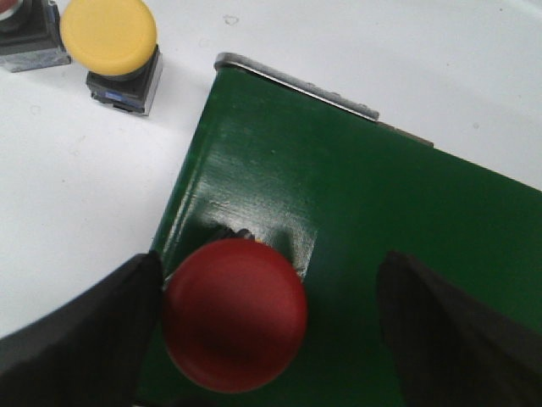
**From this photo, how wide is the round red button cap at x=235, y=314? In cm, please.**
around 4.2 cm

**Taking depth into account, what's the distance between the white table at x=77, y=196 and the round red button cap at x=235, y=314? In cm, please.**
around 16.2 cm

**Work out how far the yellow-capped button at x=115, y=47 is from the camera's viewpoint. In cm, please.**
around 17.6 cm

